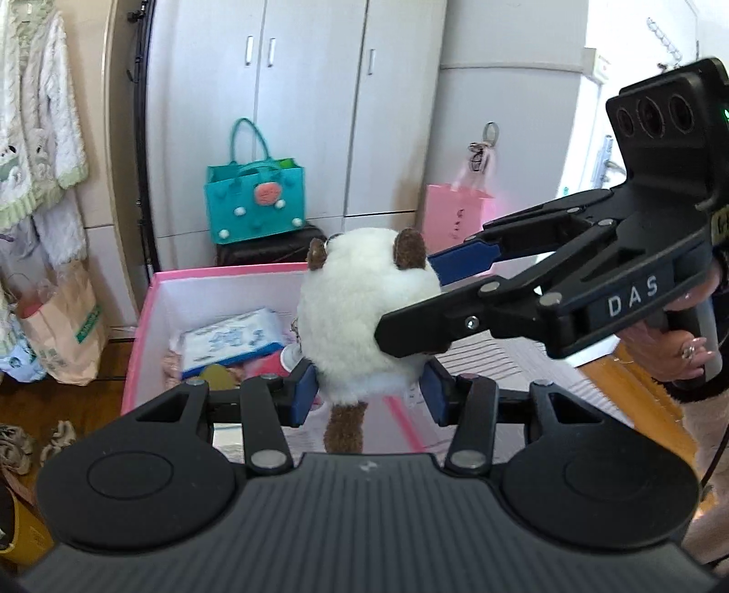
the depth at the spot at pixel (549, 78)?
29.3 in.
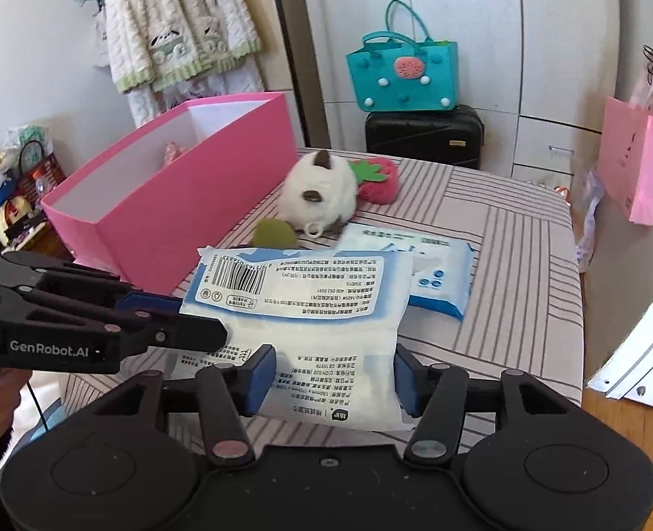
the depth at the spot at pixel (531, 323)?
9.1 in.
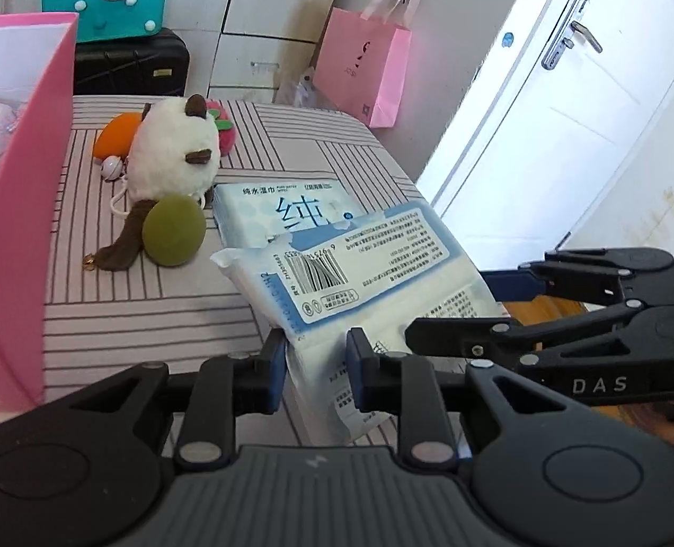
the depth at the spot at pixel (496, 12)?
25.0 in.
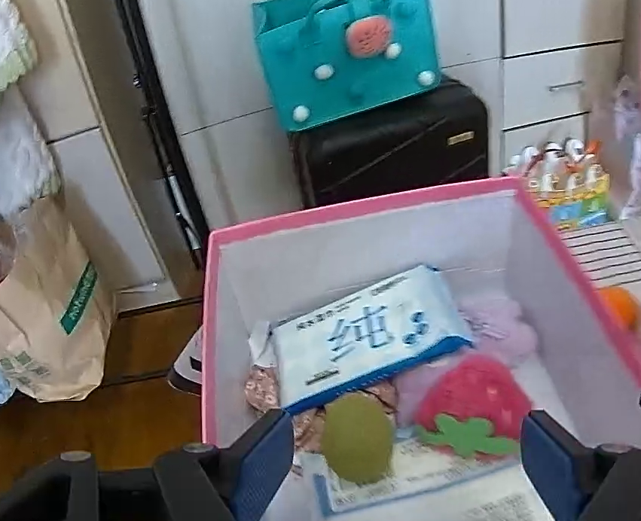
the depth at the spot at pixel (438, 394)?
11.6 in.
